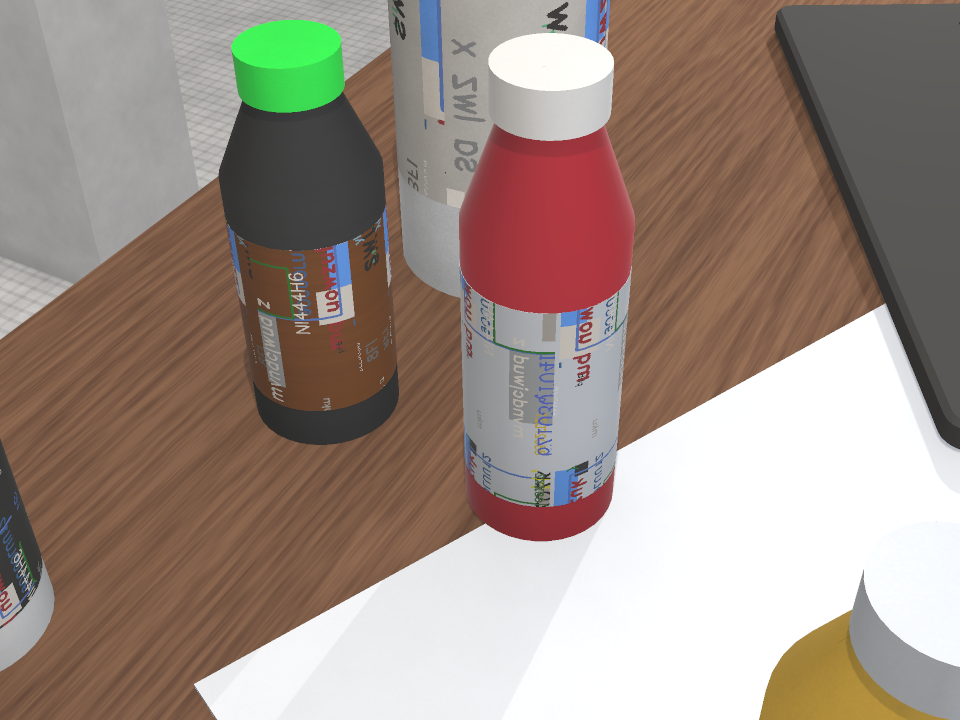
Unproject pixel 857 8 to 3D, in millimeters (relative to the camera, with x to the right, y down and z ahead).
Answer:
(189, -176, 626)

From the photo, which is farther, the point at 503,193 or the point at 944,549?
the point at 503,193

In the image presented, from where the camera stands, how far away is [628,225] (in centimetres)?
31.8

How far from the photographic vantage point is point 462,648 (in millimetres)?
344

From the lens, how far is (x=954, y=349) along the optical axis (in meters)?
0.421

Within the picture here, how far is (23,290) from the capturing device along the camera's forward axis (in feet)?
5.841

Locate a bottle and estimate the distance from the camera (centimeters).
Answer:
[544, 292], 31.4 centimeters

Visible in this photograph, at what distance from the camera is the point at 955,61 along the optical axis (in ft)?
1.906

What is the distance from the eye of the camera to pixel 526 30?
397 millimetres

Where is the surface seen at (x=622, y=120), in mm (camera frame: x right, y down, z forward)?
(65, -109, 569)

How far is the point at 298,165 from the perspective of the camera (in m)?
0.347

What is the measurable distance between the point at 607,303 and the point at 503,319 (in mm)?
27

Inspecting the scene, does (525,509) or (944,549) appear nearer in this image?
(944,549)

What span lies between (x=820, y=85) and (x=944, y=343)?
0.603 feet

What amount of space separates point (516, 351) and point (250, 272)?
0.092 meters

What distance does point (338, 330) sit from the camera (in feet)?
1.246

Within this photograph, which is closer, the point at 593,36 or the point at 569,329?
the point at 569,329

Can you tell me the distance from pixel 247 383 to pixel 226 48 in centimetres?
205.5
